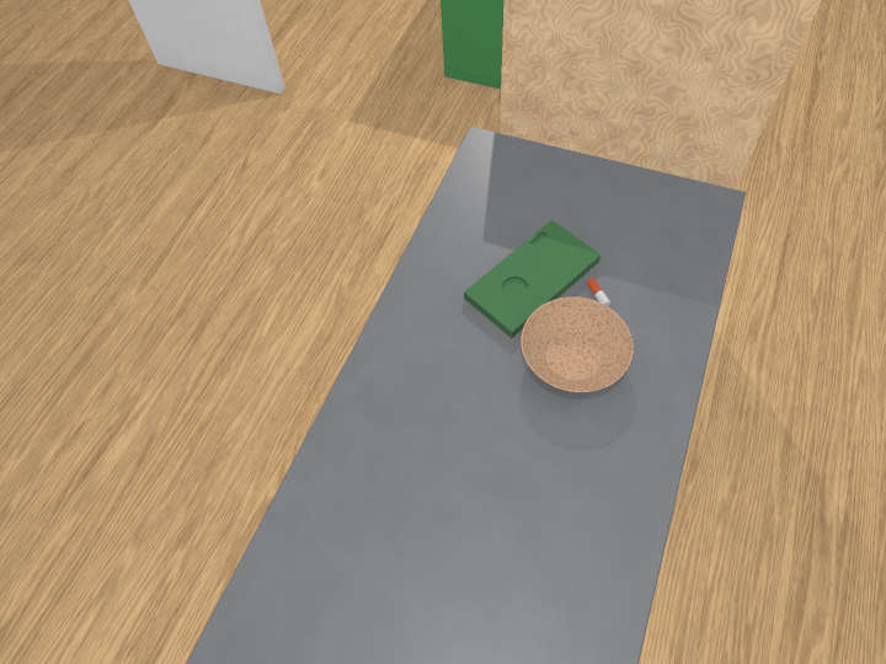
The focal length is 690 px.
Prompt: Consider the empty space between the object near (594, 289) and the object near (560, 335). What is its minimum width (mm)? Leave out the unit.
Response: 32

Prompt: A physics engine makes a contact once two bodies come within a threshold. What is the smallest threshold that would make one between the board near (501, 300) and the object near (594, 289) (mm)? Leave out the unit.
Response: 14

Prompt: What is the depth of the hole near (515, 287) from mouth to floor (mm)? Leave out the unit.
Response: 5

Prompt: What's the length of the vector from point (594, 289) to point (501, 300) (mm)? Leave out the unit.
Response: 147

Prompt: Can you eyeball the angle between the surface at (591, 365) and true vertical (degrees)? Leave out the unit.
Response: 88

